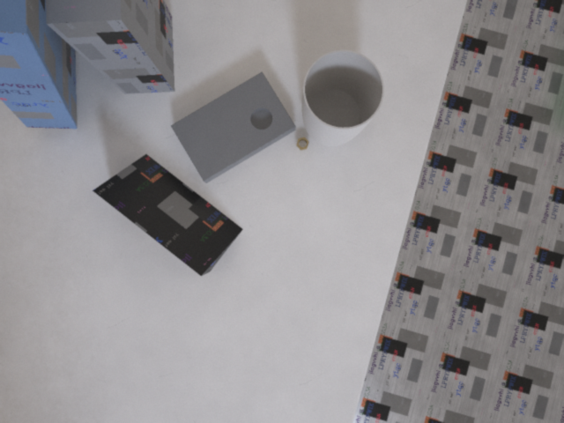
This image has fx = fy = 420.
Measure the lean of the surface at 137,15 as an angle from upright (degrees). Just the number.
0

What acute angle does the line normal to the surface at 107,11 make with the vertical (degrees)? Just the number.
0

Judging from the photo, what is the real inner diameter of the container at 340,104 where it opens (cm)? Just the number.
5.4

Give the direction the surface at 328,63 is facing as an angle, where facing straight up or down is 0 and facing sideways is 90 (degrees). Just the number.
89

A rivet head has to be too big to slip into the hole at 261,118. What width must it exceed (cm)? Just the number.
1.8

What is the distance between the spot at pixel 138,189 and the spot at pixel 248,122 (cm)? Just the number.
10.5

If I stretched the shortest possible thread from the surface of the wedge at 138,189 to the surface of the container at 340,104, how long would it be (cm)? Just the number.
9.7

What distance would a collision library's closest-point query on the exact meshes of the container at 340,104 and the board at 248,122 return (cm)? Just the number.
0.7

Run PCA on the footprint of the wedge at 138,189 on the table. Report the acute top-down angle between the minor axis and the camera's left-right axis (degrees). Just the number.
49

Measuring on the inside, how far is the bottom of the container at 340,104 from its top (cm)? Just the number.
6.8

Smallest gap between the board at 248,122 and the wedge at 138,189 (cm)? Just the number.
1.2

